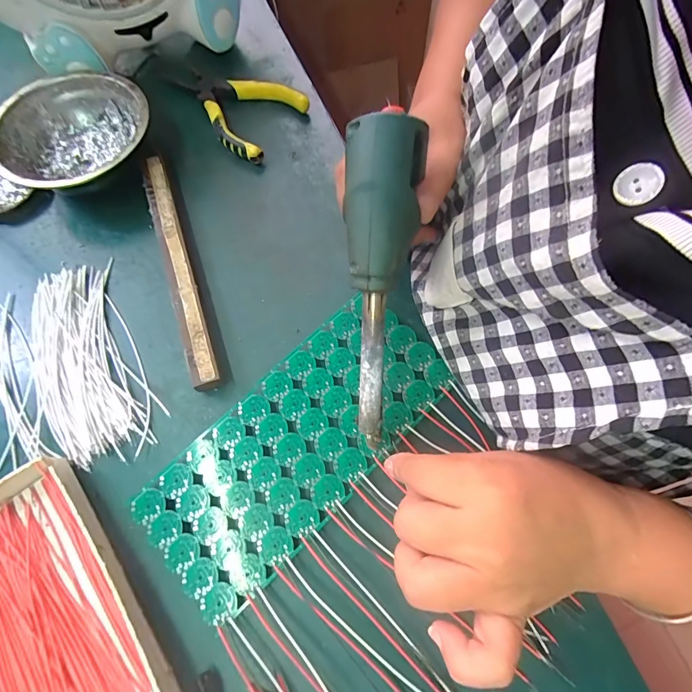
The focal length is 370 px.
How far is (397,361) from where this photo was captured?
269 millimetres

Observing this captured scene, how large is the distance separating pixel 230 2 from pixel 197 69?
0.221 feet

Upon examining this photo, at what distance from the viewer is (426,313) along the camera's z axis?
26.7 centimetres

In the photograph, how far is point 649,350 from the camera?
16.6cm

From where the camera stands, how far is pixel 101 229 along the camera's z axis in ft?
1.045

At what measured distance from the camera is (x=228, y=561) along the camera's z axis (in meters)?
0.227

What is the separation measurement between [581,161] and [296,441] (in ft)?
0.714

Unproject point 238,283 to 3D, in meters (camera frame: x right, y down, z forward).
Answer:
(-0.088, -0.051, 0.305)

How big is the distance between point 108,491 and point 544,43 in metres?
0.352

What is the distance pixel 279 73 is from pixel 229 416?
33.4 centimetres

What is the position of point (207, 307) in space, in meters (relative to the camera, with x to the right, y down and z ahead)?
(-0.107, -0.030, 0.287)

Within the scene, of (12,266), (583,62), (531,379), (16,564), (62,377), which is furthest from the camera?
(12,266)

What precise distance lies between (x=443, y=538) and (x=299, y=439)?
0.111 metres

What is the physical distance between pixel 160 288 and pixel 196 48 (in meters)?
0.265

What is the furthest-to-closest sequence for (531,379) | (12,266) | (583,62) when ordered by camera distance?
(12,266), (531,379), (583,62)

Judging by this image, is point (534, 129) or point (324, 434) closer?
point (534, 129)

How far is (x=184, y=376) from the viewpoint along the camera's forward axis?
277 millimetres

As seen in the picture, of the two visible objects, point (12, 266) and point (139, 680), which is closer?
point (139, 680)

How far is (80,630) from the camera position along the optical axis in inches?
8.56

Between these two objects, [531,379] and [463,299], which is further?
[463,299]

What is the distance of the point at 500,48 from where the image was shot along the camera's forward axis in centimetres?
19.0

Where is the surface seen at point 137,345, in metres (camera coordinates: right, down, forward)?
(-0.158, 0.000, 0.282)

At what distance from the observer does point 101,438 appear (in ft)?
0.842
